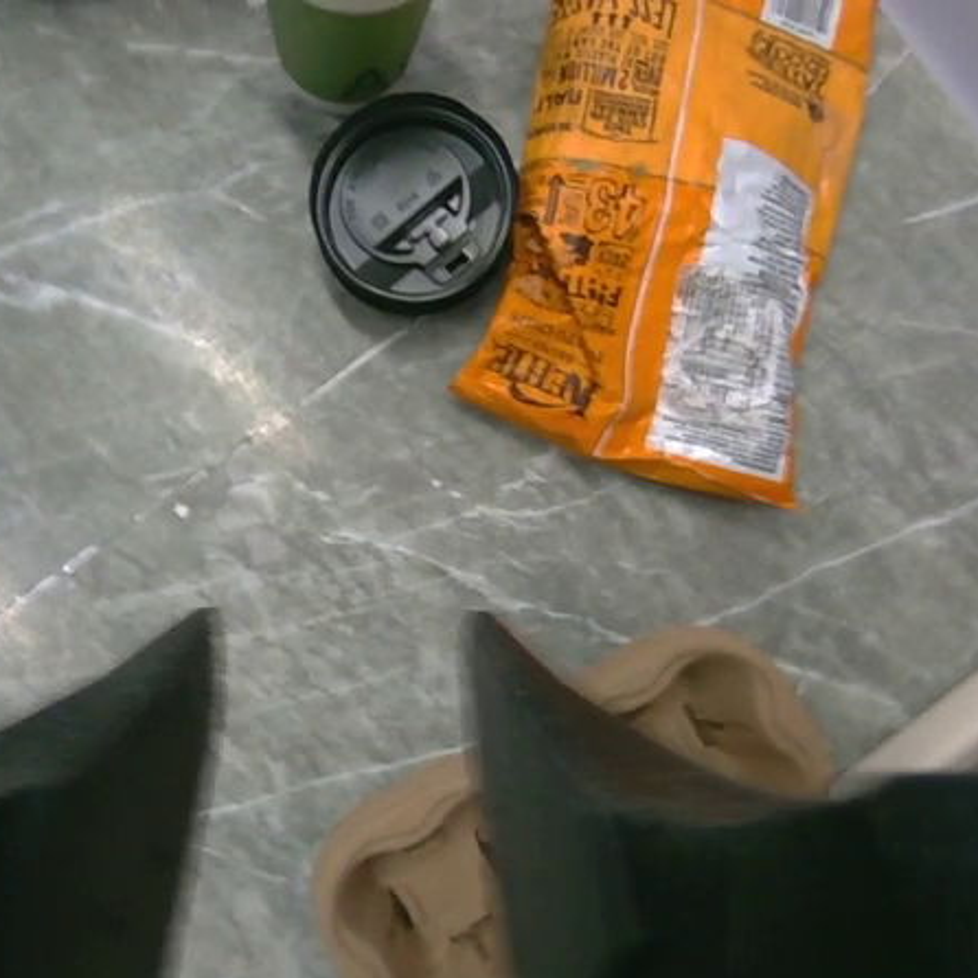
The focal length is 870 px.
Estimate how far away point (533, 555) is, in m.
0.418
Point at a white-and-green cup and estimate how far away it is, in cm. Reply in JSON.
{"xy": [343, 49], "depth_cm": 37.0}
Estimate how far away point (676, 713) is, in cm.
38.3
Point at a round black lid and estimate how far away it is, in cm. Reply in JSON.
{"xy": [415, 187], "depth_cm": 39.3}
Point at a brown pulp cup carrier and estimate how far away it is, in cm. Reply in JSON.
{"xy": [402, 886], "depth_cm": 37.2}
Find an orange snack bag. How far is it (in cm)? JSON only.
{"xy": [694, 121], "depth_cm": 39.3}
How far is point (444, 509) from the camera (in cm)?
41.6
